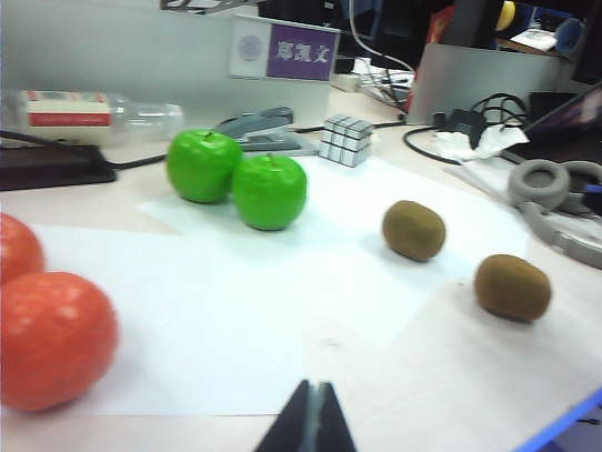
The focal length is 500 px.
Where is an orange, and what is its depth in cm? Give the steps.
Location: (50, 338)
Opposite edges: (58, 404), (61, 272)
Size in pixels = sqrt((61 - 58)**2 + (404 - 272)**2) = 132 px
Actual size ~ 7.2 cm
Distance = focal length * actual size / size in pixels = 500 * 7.2 / 132 = 27.3 cm
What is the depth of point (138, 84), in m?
0.68
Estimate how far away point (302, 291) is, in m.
0.45
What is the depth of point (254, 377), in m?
0.35
